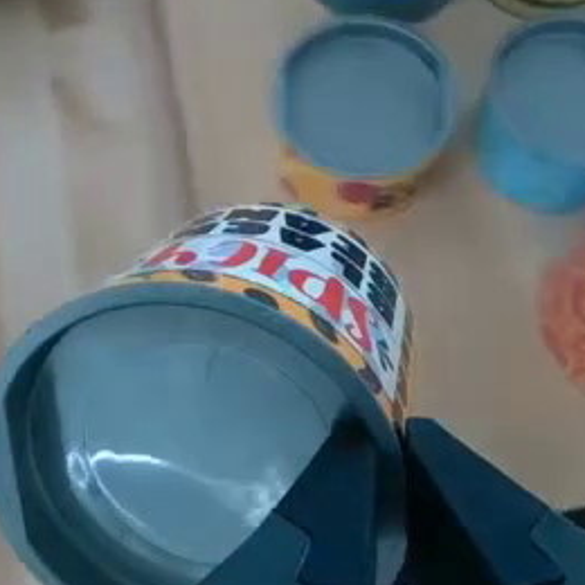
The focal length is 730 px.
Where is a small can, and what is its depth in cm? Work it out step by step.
Location: (365, 97)
Endpoints: (365, 19), (365, 217)
Size in pixels = 217 - 19 = 198 px
True size ≈ 6.9 cm
Depth = focal length * true size / size in pixels = 730 * 6.9 / 198 = 25.4 cm
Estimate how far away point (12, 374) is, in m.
0.104
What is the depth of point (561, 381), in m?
0.250
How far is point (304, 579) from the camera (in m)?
0.062
